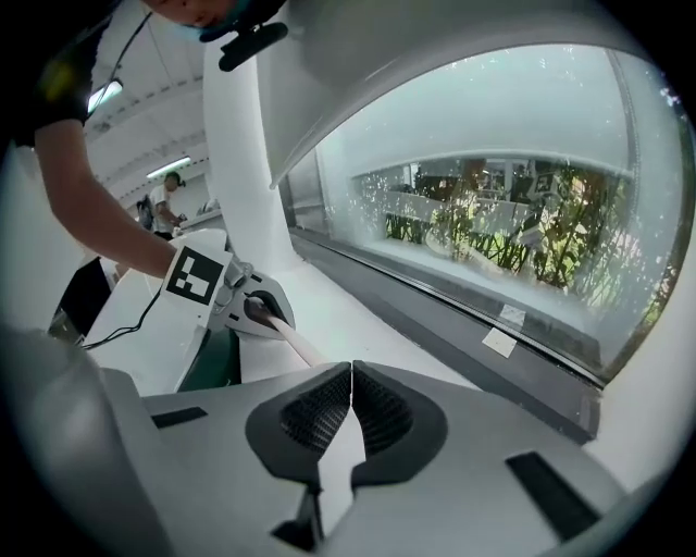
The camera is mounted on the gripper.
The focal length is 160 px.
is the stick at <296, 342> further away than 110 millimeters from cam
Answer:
Yes
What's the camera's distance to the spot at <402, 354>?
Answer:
The spot at <402, 354> sits about 240 millimeters away.
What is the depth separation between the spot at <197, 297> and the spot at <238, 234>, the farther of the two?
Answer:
Estimated 360 millimeters.
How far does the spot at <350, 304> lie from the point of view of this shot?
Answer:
Close to 379 millimeters.
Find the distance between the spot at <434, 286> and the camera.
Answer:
Somewhere near 300 millimeters.
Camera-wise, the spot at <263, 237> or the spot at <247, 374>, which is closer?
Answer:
The spot at <247, 374>, it seems.
